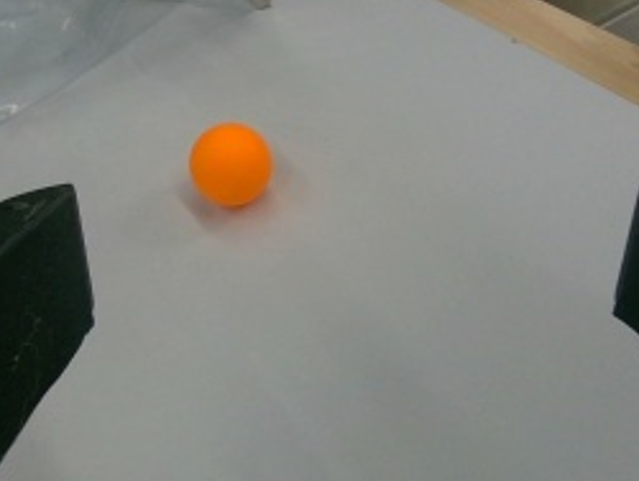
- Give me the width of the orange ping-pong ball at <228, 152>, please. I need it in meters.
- Around 0.039 m, I'd say.
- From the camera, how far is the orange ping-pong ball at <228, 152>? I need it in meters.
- It's 0.258 m away.
